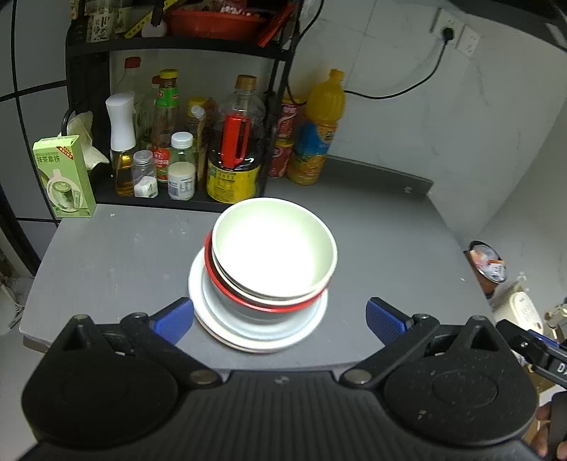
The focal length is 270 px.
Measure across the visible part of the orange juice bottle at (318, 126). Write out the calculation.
Actual span ≈ 6.7 cm
Edge pixels: (304, 122), (335, 131)
Span in the image = √((335 - 304)² + (131 - 122)²) = 32 px
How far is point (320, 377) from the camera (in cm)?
5.9
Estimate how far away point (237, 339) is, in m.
0.318
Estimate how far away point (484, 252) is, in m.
0.844
